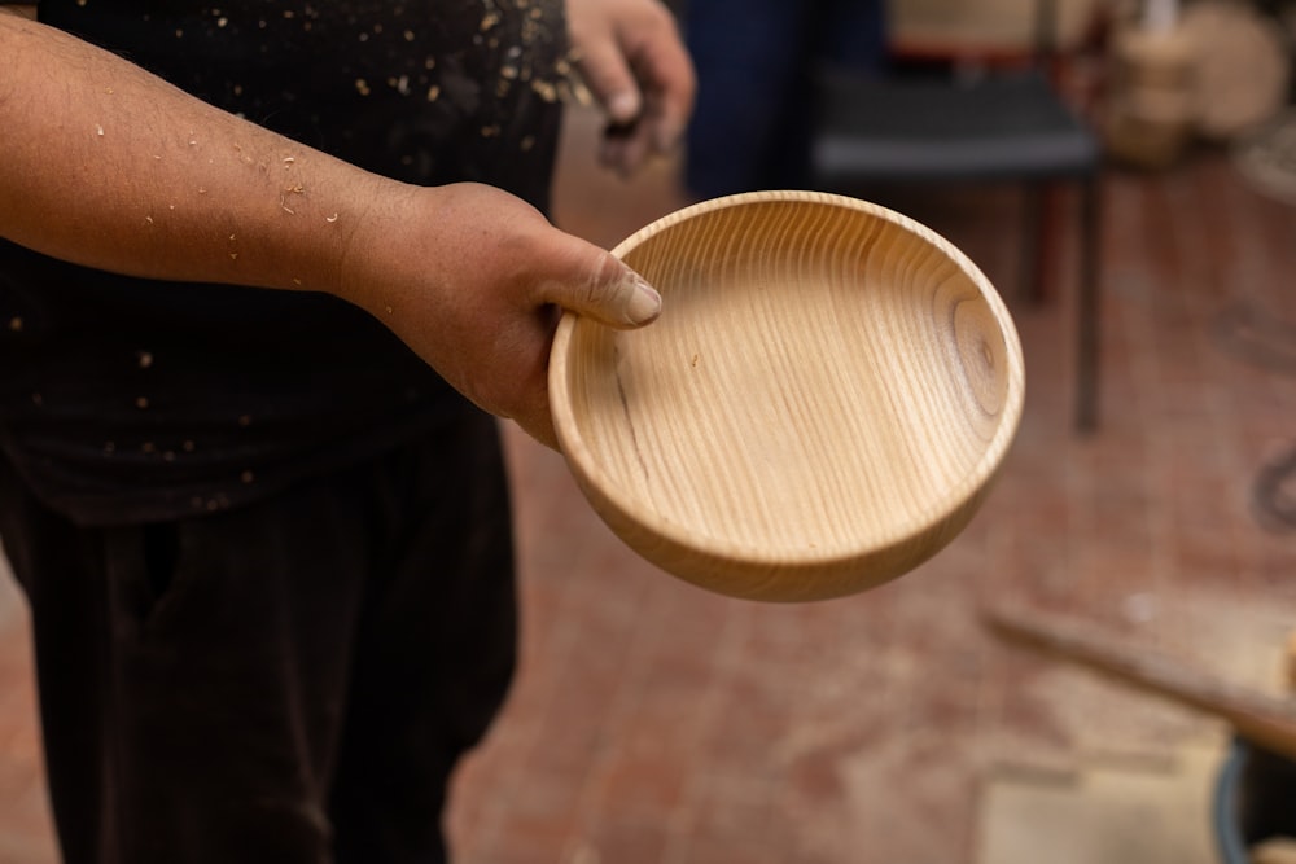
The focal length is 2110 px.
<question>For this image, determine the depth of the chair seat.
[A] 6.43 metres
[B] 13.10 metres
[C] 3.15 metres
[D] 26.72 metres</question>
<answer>[C]</answer>
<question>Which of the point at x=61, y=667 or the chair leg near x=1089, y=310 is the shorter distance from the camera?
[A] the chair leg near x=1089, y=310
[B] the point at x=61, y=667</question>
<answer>[B]</answer>
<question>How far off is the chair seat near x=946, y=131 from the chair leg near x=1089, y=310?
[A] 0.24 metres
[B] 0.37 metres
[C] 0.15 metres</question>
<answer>[B]</answer>
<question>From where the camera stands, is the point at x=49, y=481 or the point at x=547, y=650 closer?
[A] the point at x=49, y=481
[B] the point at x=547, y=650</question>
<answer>[A]</answer>
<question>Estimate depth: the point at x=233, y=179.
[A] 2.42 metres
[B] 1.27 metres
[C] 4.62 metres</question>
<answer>[B]</answer>
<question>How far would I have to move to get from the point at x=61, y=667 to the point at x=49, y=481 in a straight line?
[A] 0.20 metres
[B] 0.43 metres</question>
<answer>[A]</answer>
